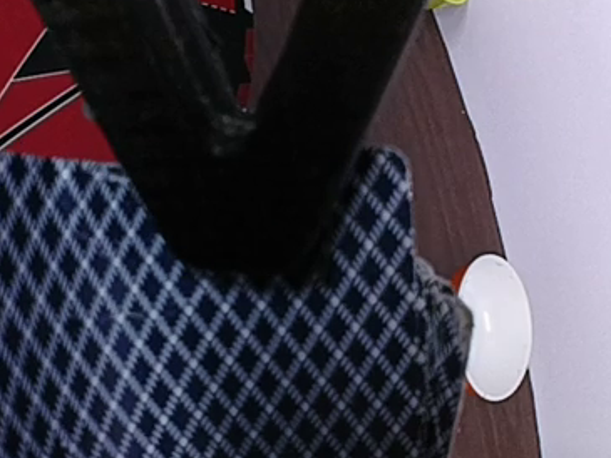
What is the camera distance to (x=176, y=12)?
5.5cm

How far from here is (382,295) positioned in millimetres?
63

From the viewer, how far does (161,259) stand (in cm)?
5.7

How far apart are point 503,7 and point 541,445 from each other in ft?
1.53

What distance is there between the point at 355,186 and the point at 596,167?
0.51m

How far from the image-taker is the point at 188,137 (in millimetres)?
53

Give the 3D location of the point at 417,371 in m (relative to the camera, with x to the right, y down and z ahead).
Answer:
(0.013, 0.016, 0.063)

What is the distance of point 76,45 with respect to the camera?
0.158 feet

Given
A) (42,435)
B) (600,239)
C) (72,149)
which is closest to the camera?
(42,435)

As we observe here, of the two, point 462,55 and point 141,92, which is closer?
point 141,92

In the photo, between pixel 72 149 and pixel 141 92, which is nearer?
pixel 141 92

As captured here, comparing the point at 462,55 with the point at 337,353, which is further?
the point at 462,55

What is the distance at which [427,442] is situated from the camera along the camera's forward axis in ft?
0.21

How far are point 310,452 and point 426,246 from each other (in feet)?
1.42

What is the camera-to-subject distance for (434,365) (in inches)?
2.49

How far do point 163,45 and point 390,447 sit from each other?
50 mm

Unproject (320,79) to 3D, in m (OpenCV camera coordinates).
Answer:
(0.001, -0.013, 0.049)

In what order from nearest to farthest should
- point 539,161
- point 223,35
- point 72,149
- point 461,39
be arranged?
point 72,149
point 223,35
point 539,161
point 461,39

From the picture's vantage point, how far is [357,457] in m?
0.06

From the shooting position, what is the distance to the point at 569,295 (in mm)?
529

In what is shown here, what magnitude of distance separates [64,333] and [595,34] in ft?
1.80

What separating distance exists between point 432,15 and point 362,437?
58.8 centimetres

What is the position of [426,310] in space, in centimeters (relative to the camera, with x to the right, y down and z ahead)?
(1.4, 0.9, 6.4)
